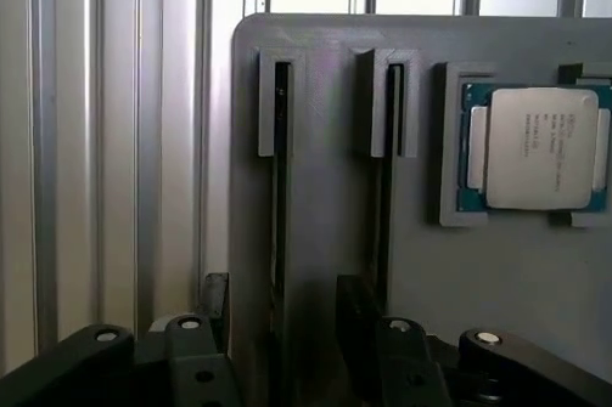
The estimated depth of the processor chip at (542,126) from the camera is 16.2 cm.
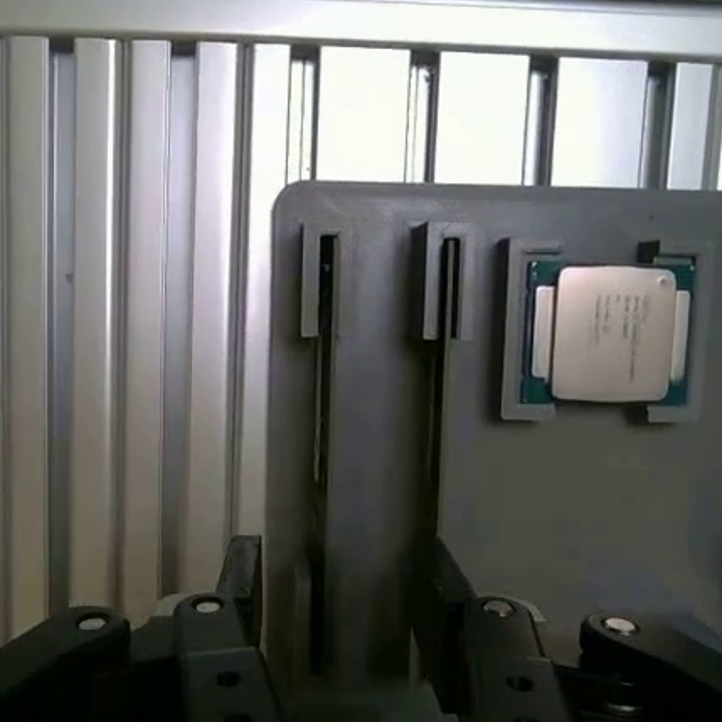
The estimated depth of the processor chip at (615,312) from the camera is 20.4 cm.
